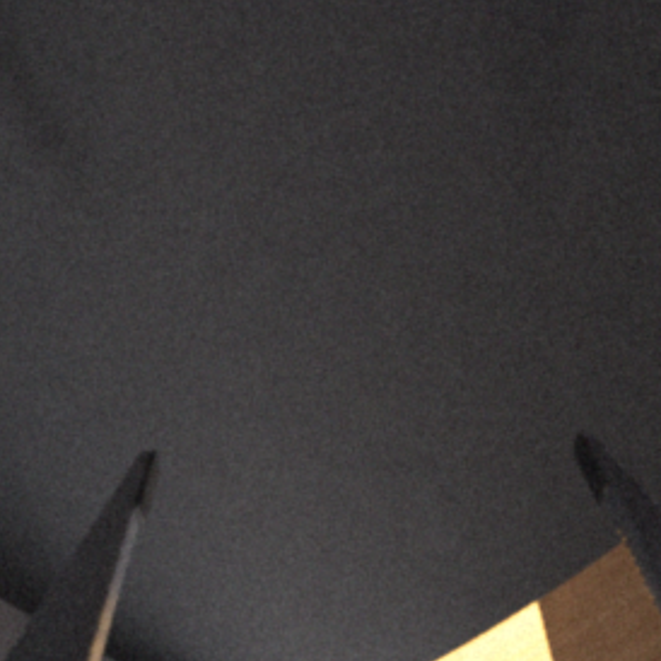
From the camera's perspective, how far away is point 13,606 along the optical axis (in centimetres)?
25.2

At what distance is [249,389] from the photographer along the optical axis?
185 mm

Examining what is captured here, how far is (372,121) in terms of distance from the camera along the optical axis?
146mm

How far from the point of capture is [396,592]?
233 mm

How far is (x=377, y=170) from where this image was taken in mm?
152

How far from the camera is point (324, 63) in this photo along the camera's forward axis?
0.457 feet

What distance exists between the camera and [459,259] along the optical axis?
16.4cm
